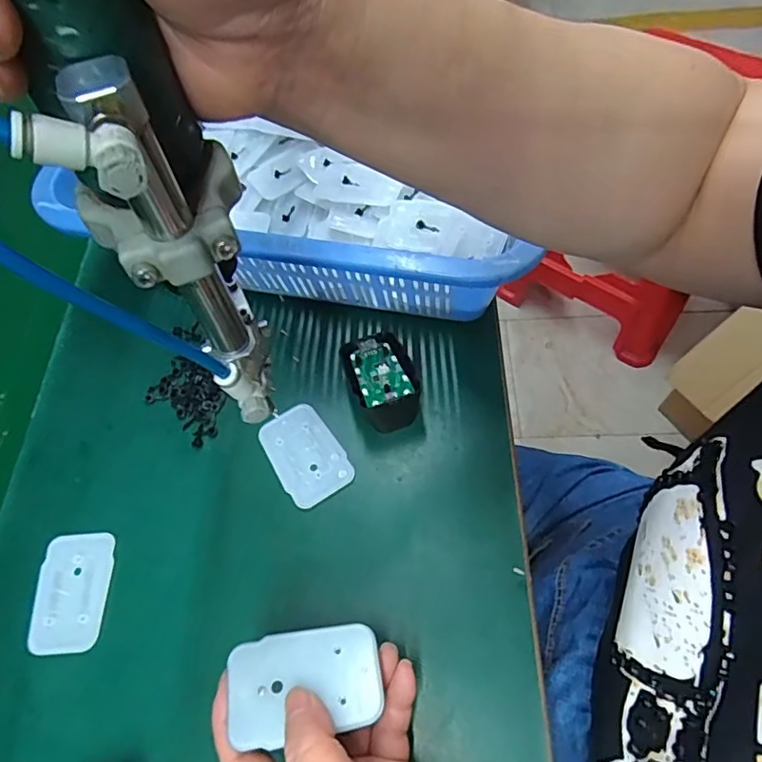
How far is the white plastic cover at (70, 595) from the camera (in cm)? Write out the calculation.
Edges: (83, 533), (59, 655)
Actual size ≈ 7.8 cm
Size in the image = sqrt((83 - 59)^2 + (655 - 533)^2) = 124 px
Focal length ≈ 550 px
Distance from the camera = focal length * actual size / size in the image = 550 * 7.8 / 124 = 34.6 cm
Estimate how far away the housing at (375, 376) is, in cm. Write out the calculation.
Edges: (368, 336), (400, 429)
Actual size ≈ 6.9 cm
Size in the image = sqrt((400 - 368)^2 + (429 - 336)^2) = 98 px
Distance from the camera = focal length * actual size / size in the image = 550 * 6.9 / 98 = 38.7 cm
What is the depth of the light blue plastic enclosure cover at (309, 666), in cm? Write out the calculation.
Edges: (227, 687), (383, 687)
Actual size ≈ 7.2 cm
Size in the image = 383 - 227 = 156 px
Distance from the camera = focal length * actual size / size in the image = 550 * 7.2 / 156 = 25.4 cm
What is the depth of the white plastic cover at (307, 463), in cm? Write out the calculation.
Edges: (275, 415), (329, 497)
Actual size ≈ 6.8 cm
Size in the image = sqrt((329 - 275)^2 + (497 - 415)^2) = 98 px
Distance from the camera = focal length * actual size / size in the image = 550 * 6.8 / 98 = 38.2 cm
